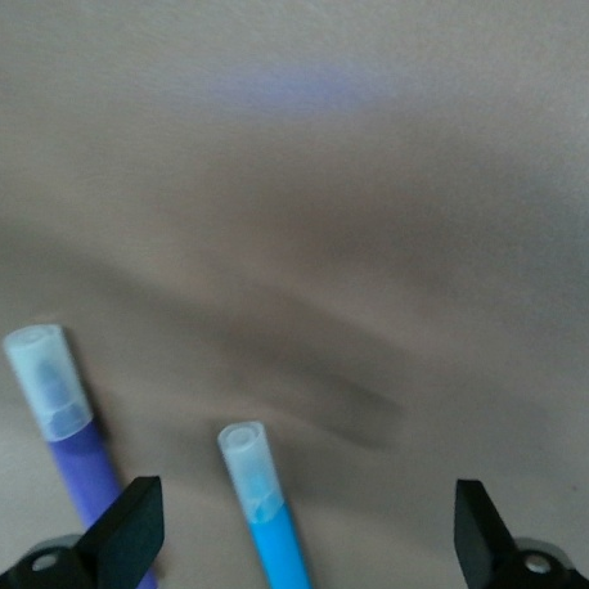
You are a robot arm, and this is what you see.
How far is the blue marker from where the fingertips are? 1.3 in
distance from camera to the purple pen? 6.5 in
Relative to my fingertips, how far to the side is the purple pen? 3.2 in left
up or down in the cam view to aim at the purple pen up
